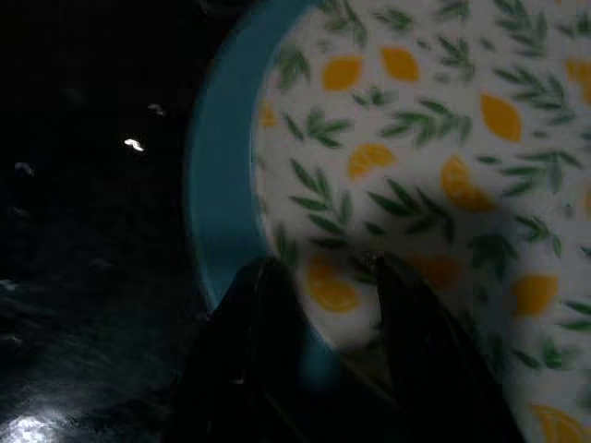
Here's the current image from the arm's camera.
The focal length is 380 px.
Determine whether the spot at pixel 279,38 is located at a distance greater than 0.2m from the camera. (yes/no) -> no
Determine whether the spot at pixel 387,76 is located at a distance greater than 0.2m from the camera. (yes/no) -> no
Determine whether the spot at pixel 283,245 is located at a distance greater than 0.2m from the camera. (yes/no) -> no
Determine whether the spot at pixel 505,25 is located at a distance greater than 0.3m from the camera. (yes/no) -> no
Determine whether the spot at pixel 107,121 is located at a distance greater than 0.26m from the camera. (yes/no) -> no
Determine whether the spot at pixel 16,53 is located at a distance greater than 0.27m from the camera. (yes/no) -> no
